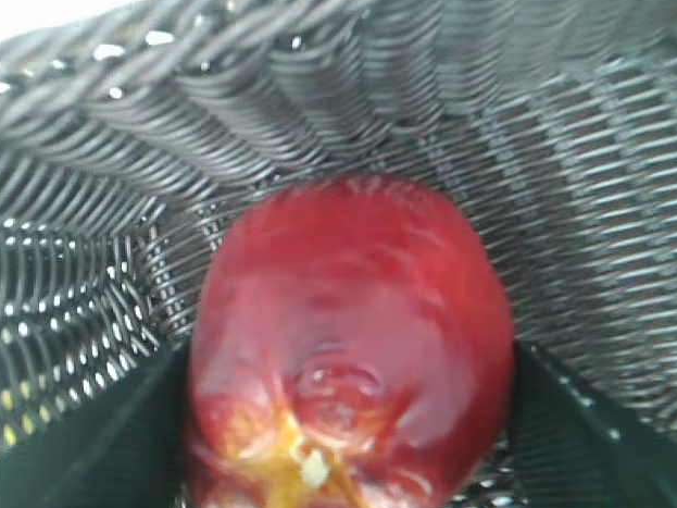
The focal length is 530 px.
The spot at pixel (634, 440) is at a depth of 8 centimetres.
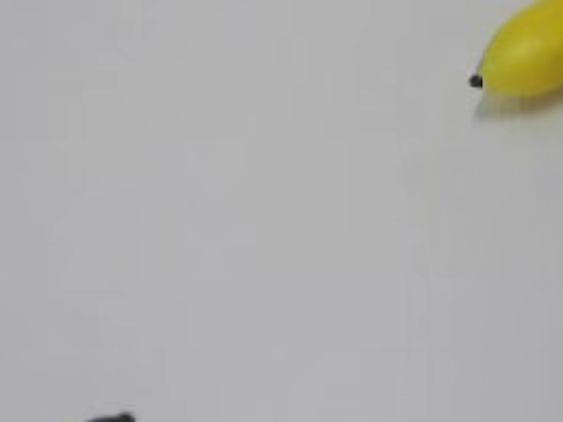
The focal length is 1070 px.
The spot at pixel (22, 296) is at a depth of 44 centimetres.
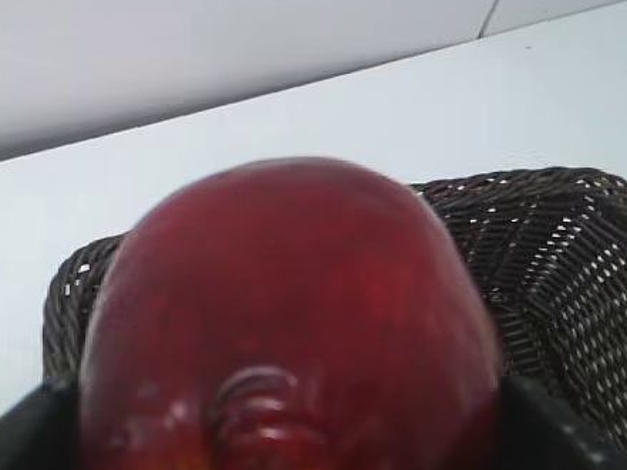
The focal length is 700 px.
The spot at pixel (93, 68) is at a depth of 46 centimetres.
